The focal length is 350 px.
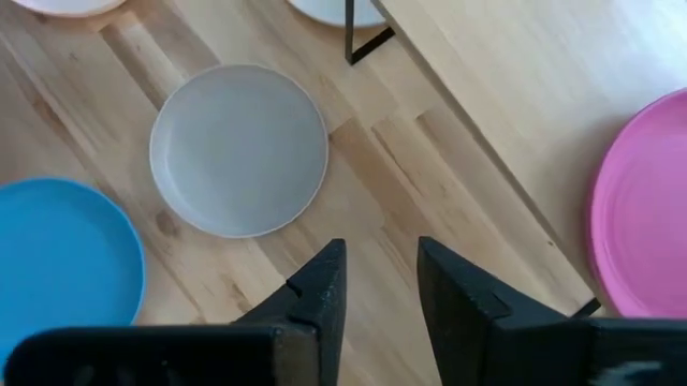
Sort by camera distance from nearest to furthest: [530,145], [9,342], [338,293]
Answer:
[338,293], [530,145], [9,342]

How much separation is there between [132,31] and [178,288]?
294mm

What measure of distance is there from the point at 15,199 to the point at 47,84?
131 millimetres

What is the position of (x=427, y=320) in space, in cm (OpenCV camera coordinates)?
(2.0, 3.3, 9.2)

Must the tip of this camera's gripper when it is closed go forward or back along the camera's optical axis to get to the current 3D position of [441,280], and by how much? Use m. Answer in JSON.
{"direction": "back", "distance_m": 0.027}

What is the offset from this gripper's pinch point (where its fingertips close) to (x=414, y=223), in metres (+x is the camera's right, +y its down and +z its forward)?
(0.062, 0.015, 0.285)

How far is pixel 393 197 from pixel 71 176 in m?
0.35

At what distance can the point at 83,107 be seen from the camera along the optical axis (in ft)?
1.25

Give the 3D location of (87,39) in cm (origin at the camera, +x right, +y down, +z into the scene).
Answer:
(-29.6, -17.4, 38.6)

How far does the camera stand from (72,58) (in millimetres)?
384

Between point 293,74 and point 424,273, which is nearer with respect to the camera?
point 424,273

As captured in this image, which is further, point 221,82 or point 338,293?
point 221,82

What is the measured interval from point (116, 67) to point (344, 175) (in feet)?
0.93

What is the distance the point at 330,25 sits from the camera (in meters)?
0.39

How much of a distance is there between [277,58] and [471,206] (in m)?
0.28

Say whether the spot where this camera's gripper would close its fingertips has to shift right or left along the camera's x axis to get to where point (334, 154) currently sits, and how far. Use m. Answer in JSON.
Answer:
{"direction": "left", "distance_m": 0.029}

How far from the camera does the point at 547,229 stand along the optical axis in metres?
0.26

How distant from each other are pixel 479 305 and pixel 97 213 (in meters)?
0.42

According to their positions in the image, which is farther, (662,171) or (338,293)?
(662,171)

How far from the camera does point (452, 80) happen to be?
254 mm

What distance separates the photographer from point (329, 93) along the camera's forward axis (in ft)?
1.31

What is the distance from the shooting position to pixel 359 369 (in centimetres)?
38.0

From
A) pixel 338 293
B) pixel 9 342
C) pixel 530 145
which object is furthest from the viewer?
pixel 9 342

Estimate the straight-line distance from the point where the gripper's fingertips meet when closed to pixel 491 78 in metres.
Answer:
0.20

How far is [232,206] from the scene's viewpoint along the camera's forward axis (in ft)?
1.25

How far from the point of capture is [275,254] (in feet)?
1.26

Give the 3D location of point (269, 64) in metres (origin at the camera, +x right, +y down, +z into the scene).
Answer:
(-0.092, -0.148, 0.397)
